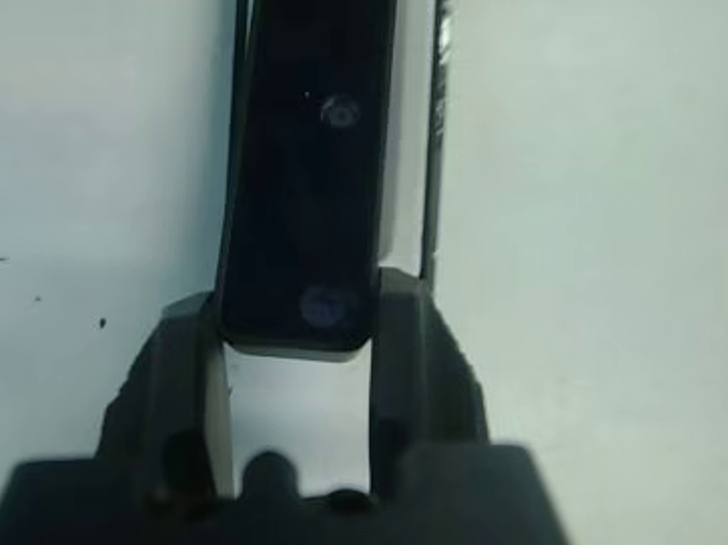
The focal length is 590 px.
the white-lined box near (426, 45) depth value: 6 in
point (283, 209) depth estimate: 5 in
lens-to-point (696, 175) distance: 7 in
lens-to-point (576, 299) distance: 7 in
